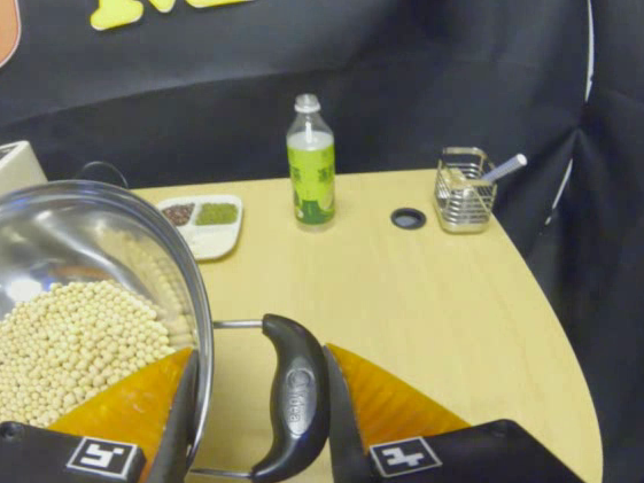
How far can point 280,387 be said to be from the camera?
12.4 cm

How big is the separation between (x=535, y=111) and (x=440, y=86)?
0.243 meters

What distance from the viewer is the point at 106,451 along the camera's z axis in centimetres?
6.2

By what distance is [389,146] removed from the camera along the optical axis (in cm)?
68.0

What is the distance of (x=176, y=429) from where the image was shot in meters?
0.085

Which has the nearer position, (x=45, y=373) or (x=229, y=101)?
(x=45, y=373)

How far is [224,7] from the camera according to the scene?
1.587ft

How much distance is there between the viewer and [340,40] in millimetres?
539

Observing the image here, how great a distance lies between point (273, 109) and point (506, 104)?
0.470 m

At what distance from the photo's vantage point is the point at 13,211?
0.194 meters

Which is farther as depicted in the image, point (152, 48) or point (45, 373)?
point (152, 48)

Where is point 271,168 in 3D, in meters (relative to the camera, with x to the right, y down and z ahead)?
(-0.095, -0.160, 0.690)

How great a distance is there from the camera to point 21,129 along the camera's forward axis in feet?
1.783

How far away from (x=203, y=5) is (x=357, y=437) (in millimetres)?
665

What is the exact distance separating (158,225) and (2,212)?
0.143m

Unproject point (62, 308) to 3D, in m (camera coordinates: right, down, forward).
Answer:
(-0.171, 0.056, 0.201)

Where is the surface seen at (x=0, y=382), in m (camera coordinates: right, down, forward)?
(-0.198, 0.114, 0.154)

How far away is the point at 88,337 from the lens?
18.6 cm

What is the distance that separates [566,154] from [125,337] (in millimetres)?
913

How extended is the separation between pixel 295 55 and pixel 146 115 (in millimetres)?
300

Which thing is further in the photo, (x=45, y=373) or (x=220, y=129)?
(x=220, y=129)
